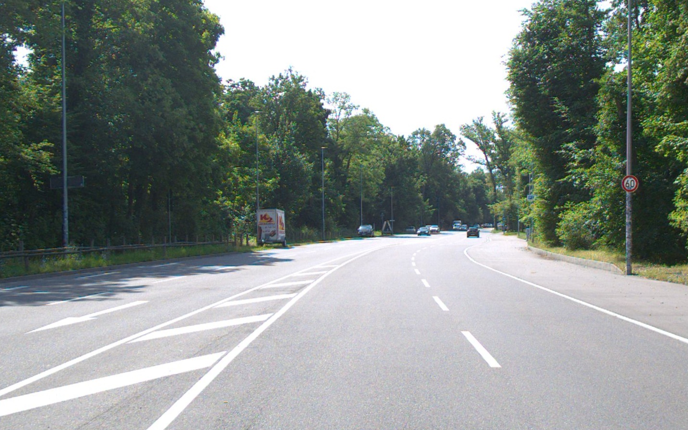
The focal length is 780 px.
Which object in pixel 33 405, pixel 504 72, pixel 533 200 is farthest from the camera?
pixel 533 200

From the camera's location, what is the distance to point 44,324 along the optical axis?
12260 mm

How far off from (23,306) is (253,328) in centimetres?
591

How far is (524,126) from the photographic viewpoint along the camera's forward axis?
51684 millimetres

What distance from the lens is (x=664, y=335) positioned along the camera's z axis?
439 inches

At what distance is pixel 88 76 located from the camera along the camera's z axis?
37.3m

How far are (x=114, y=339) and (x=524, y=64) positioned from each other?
4512cm

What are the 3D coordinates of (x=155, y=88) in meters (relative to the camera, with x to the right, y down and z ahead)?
(-9.20, -5.87, 38.90)

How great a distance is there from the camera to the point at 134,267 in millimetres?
29339

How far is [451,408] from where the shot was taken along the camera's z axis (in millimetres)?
6655

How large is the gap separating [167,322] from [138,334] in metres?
1.39

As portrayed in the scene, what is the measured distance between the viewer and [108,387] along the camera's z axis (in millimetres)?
7478

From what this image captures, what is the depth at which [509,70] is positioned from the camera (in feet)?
174

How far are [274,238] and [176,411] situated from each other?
46.3m

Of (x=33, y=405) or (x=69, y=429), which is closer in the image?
(x=69, y=429)

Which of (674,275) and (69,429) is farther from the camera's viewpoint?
(674,275)

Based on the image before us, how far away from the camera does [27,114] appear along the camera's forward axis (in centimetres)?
3070

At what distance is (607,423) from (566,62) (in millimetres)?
43805

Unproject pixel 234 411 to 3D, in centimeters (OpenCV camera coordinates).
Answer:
(-90, 156, 650)

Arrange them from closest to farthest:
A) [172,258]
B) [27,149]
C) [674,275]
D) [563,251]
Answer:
1. [674,275]
2. [27,149]
3. [172,258]
4. [563,251]

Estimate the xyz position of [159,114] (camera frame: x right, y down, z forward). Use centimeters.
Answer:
(-980, -507, 4213)

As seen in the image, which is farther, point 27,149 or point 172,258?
point 172,258

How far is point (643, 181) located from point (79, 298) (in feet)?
80.3
